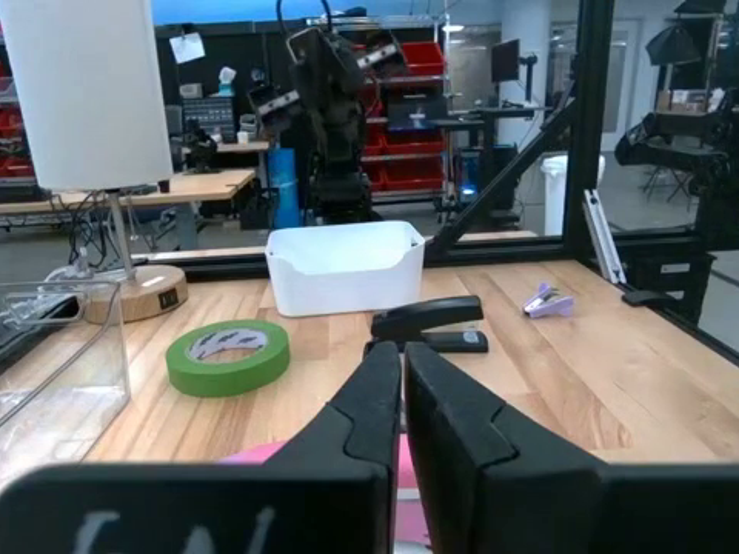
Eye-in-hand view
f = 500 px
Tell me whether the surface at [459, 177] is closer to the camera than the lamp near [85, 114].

no

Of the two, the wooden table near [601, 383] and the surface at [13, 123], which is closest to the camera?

wooden table near [601, 383]

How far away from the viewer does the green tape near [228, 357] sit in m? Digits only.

0.5

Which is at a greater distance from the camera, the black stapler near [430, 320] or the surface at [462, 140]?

surface at [462, 140]

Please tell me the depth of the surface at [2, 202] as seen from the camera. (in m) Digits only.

2.0

